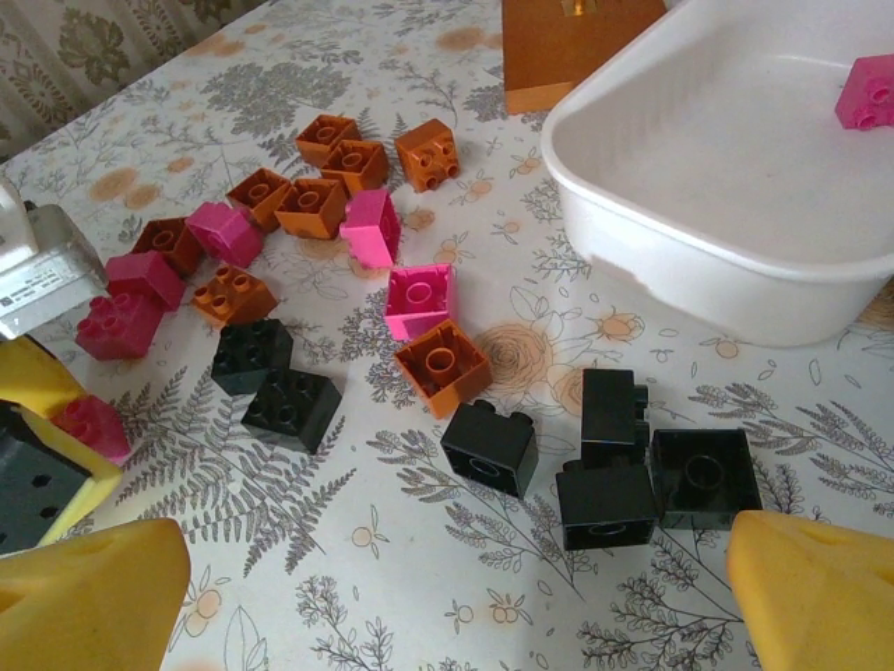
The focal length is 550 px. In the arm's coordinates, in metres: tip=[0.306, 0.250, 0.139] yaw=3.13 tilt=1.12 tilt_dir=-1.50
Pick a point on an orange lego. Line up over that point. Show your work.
Orange lego: at (449, 371)
Where the gripper would land: (520, 657)
Offset right in the image ≈ -0.019 m
Offset up in the image ≈ 0.107 m
Image right, in the arm's axes = (cos(yaw), sin(yaw)) = (cos(3.13), sin(3.13)) = (-1.000, 0.012)
Image up, in the arm's axes = (-sin(yaw), cos(yaw)) = (-0.012, -1.000)
Move = offset right * image right + offset up * image up = -0.019 * (-1.000, 0.012) + 0.107 * (-0.012, -1.000) = (0.018, -0.107) m
Target = tip + move = (0.306, 0.250) + (0.018, -0.107) = (0.324, 0.143) m
Distance to move = sqrt(0.018^2 + (-0.107)^2) = 0.109 m
Lined up to begin with (within 0.02 m)? 0.109 >= 0.02, so no
